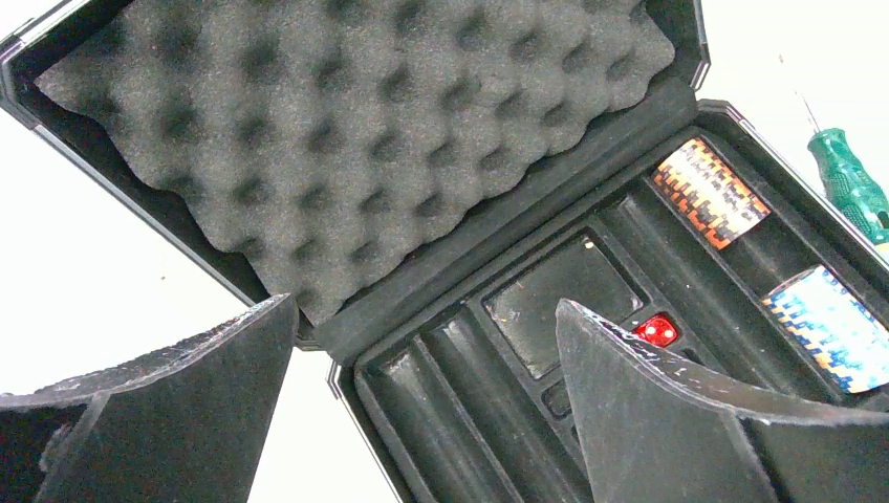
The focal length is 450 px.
| side shift to align with the green-handled screwdriver at (857, 196) | 27.4 cm right |
| jaw tips to the red die at (655, 330) forward along the gripper's axis | 6.7 cm |
| remaining stroke from the jaw tips to the green-handled screwdriver at (857, 196) | 13.5 cm |
| fingertip-to-red die at (655, 330) lateral offset | 14.3 cm right |
